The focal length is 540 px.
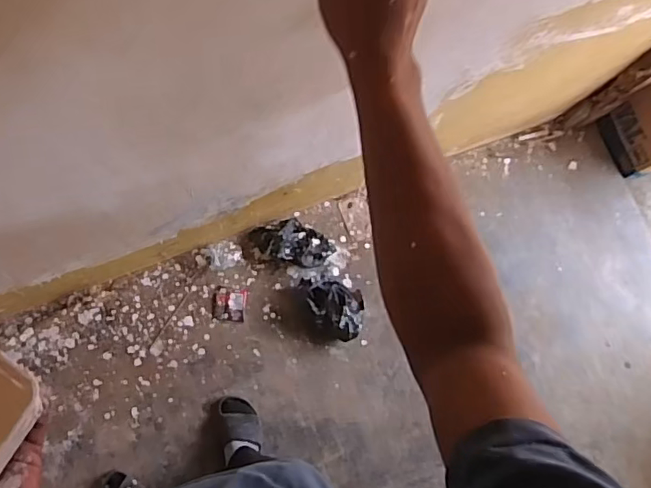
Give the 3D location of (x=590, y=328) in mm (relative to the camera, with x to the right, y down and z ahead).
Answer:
(736, 253, 1697)

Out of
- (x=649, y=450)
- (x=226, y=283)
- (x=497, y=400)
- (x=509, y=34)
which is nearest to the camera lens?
(x=497, y=400)

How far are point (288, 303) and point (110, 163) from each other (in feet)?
2.598

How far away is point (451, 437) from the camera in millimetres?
384

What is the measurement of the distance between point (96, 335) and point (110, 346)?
0.046 m

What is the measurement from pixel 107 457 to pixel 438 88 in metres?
1.132

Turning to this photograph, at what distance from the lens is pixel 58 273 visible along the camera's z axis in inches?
44.82

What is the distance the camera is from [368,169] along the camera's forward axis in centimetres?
45.1

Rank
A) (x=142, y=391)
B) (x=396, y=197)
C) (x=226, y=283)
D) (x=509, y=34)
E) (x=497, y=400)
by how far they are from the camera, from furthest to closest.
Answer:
1. (x=226, y=283)
2. (x=142, y=391)
3. (x=509, y=34)
4. (x=396, y=197)
5. (x=497, y=400)

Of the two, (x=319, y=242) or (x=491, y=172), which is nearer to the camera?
(x=319, y=242)

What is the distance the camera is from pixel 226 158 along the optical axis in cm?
100.7

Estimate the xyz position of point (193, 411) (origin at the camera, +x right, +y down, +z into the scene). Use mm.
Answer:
(-350, 441, 1351)

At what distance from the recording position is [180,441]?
4.333 feet

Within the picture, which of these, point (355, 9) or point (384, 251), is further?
point (384, 251)

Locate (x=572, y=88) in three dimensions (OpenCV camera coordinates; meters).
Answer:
(0.589, -0.374, 1.535)

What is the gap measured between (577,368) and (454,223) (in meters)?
1.419

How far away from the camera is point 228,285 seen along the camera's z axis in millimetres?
1470

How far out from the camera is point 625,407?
1.661 meters

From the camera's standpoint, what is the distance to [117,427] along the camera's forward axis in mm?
1288

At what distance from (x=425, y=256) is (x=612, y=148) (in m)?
1.609

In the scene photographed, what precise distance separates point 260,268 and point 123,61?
3.160 ft

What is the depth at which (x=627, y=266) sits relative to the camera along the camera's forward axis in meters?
1.756

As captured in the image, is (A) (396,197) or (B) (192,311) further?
(B) (192,311)
